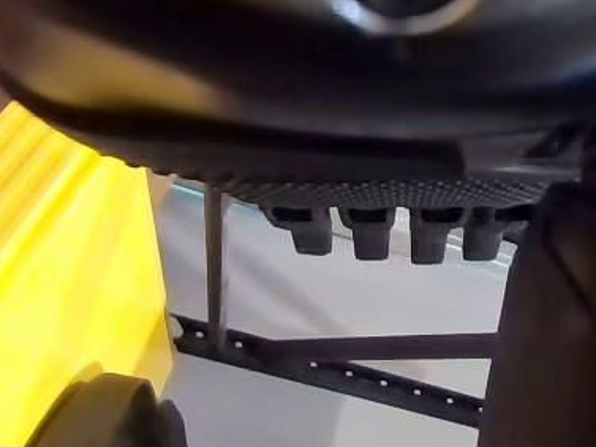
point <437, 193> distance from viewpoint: 3 in
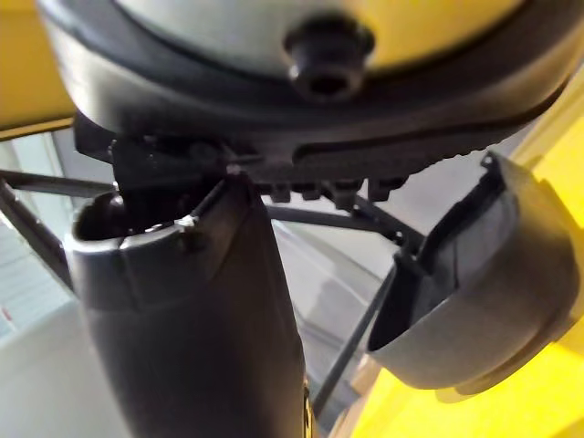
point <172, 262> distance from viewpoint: 2 in
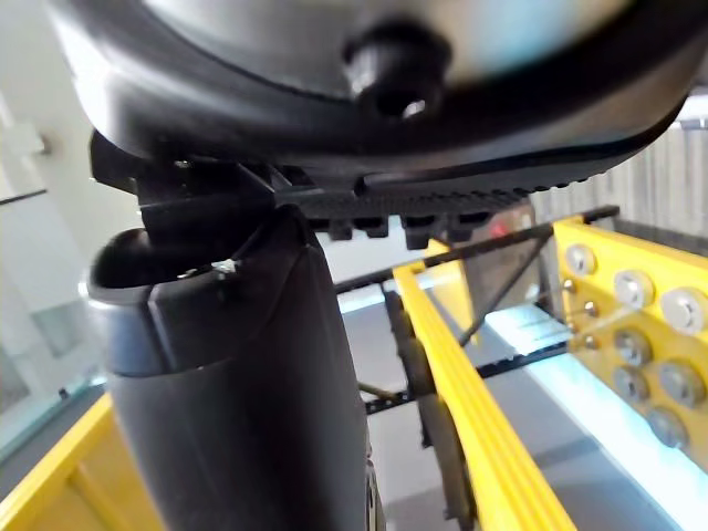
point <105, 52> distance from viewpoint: 2 in
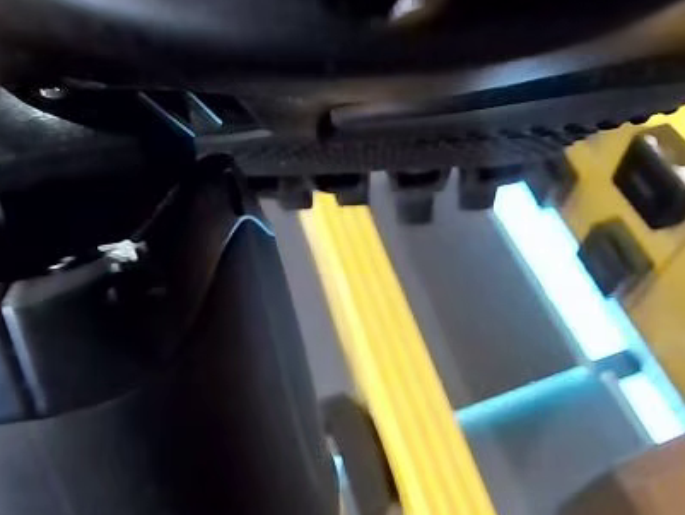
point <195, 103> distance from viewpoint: 3 in
